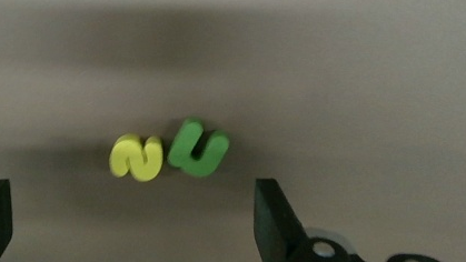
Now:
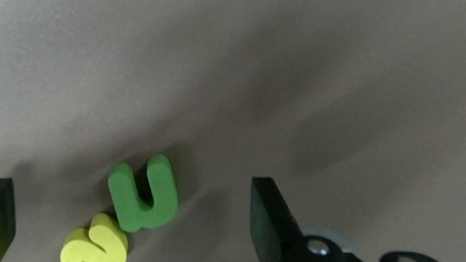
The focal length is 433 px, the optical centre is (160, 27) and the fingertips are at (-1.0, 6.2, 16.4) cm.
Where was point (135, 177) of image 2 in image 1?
[202, 133]
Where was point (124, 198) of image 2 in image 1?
[187, 141]
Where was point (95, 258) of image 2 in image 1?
[136, 162]
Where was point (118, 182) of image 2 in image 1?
[190, 129]
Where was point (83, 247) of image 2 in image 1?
[135, 150]
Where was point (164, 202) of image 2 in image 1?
[208, 163]
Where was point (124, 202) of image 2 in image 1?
[185, 143]
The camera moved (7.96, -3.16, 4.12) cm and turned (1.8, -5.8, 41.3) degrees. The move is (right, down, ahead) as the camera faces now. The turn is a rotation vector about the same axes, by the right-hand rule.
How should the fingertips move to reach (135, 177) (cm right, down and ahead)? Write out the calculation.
In image 1: (202, 133)
Lens distortion: small
Corrected for the turn = (202, 133) rotated by (-1.8, 5.8, -41.3) degrees = (310, 78)
Disparity in x = 310 - 135 = 175 px
Pixels from centre = 310 - 160 = 150 px
Depth = (focal length * move right - pixels from centre * move ahead) / disparity = (433 * 7.96 - 150 * 4.12) / 175 = (3446.68 - 618) / 175 = 2828.68 / 175 = 16.2 cm
Right of the camera = (x - centre x) * depth / focal length = (135 - 160) * 16.2 / 433 = -0.9 cm
Down from the camera = (y - centre y) * depth / focal length = (177 - 27) * 16.2 / 433 = 5.6 cm
From the fingertips = (right, down, depth) - fingertips = (-0.9, 5.6, 16.2) - (-1.0, 6.2, 16.4) = (0.1, -0.6, -0.2) cm
Would closing now pinch that exact spot? yes
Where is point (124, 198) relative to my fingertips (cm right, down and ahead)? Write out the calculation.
In image 1: (187, 141)
Lens distortion: small
Corrected for the turn = (187, 141) rotated by (-1.8, 5.8, -41.3) degrees = (304, 94)
Disparity in x = 304 - 124 = 180 px
Pixels from centre = 304 - 160 = 144 px
Depth = (focal length * move right - pixels from centre * move ahead) / disparity = (433 * 7.96 - 144 * 4.12) / 180 = (3446.68 - 593.28) / 180 = 2853.4 / 180 = 15.9 cm
Right of the camera = (x - centre x) * depth / focal length = (124 - 160) * 15.9 / 433 = -1.3 cm
Down from the camera = (y - centre y) * depth / focal length = (198 - 27) * 15.9 / 433 = 6.3 cm
From the fingertips = (right, down, depth) - fingertips = (-1.3, 6.3, 15.9) - (-1.0, 6.2, 16.4) = (-0.3, 0.1, -0.5) cm
Would closing now pinch that exact spot? yes
